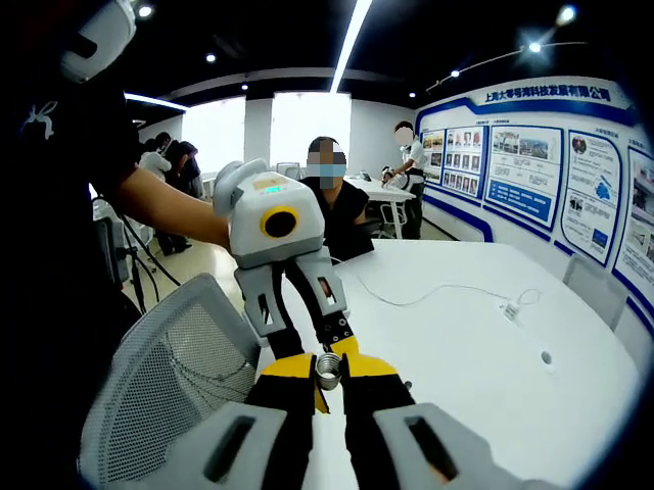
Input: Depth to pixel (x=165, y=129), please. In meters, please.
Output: Maybe 3.490 m.
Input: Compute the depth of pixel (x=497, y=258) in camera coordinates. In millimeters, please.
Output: Pixel (x=497, y=258) sits about 730 mm away.
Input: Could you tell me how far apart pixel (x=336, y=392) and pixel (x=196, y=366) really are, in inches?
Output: Just about 8.1 in.
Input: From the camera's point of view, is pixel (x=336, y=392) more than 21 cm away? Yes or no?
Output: yes
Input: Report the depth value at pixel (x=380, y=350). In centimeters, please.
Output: Approximately 34.9 cm.
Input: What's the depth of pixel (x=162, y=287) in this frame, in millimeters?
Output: Close to 1686 mm.
